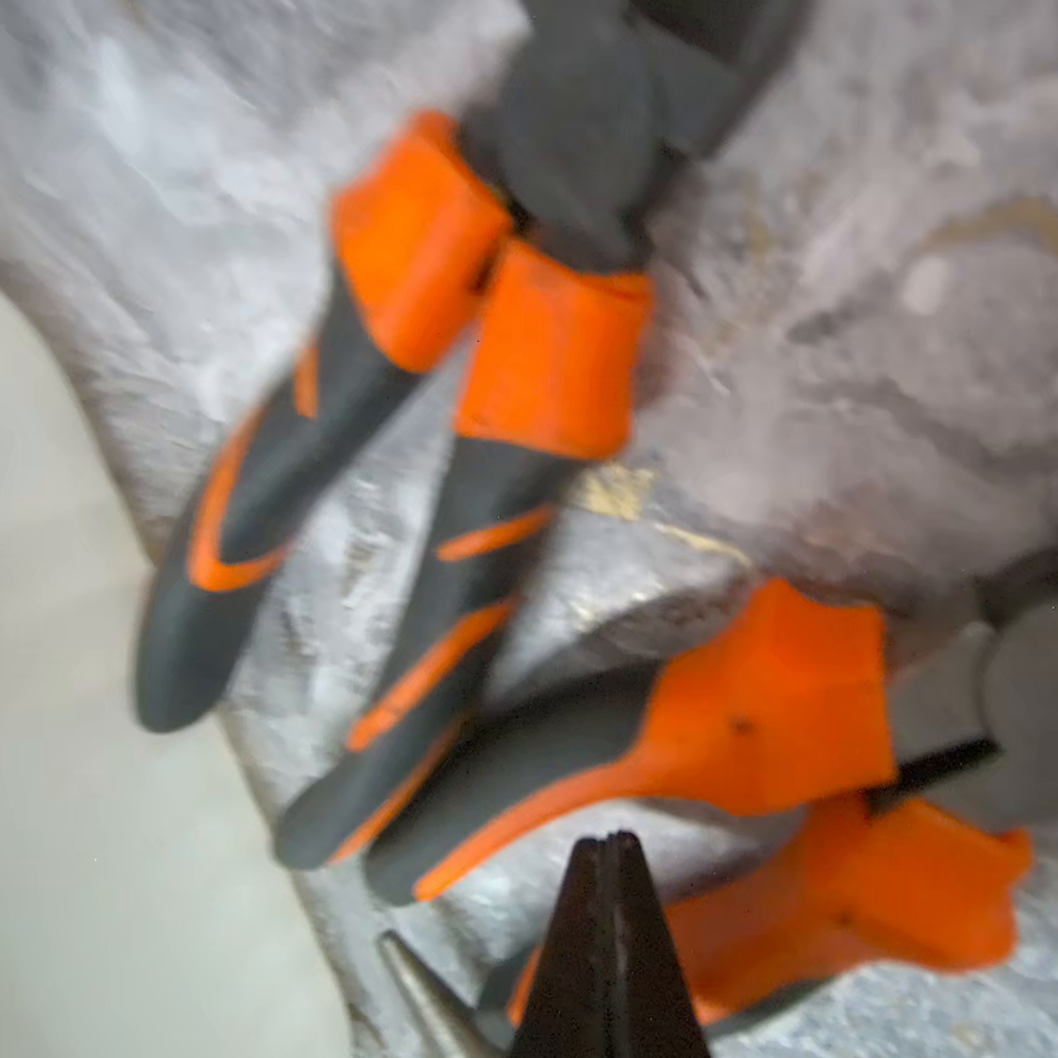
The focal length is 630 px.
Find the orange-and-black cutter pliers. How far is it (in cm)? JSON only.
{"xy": [487, 228], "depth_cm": 6.6}
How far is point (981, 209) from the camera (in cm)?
6.2
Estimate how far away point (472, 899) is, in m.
0.133
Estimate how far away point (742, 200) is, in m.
0.070
